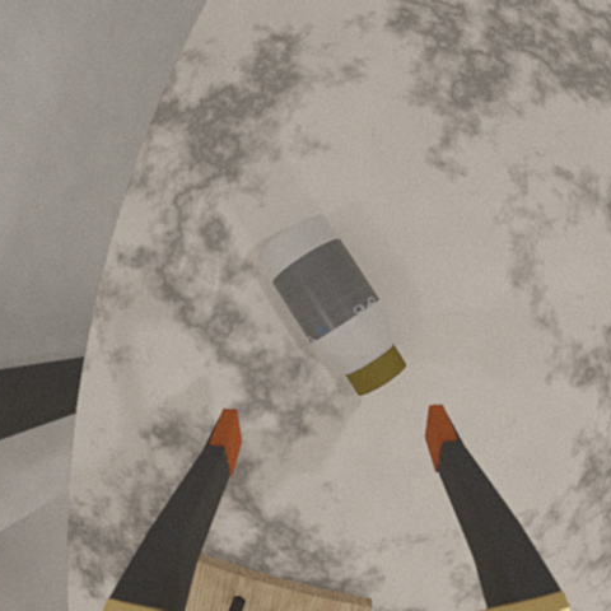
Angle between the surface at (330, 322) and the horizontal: 16°
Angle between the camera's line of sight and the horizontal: 84°
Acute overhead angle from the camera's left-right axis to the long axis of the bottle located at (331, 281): 57°
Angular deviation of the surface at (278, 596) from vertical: 90°
